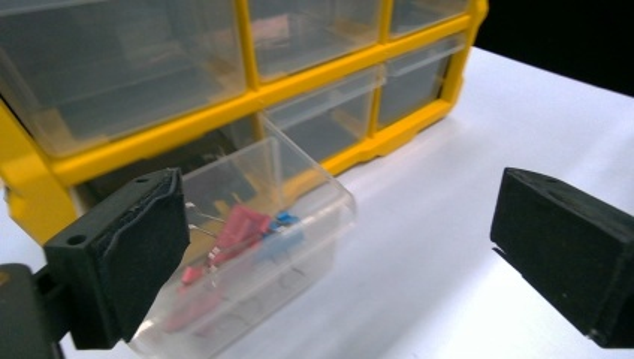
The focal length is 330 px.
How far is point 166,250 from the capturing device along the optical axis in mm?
86

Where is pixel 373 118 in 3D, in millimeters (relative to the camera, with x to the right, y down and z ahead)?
(54, -59, 315)

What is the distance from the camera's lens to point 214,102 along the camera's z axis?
7.89 inches

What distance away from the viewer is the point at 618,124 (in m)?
0.390

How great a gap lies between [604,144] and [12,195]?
51.8 cm

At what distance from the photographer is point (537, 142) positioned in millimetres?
366

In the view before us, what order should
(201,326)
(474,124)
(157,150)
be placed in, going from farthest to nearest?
(474,124)
(157,150)
(201,326)

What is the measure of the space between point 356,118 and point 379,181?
67 mm

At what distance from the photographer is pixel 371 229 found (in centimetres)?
28.1

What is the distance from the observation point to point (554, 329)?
21.9 cm

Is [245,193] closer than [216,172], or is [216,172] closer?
[216,172]

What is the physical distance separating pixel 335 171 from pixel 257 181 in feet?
0.347

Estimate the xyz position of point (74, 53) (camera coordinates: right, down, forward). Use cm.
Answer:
(-10.9, -5.7, 14.5)

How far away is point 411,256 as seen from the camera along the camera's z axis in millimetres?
261

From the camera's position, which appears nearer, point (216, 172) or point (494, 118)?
point (216, 172)

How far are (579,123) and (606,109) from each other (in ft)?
0.187

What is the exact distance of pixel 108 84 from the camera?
0.527ft

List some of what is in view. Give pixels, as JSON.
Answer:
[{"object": "drawer", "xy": [254, 247]}]
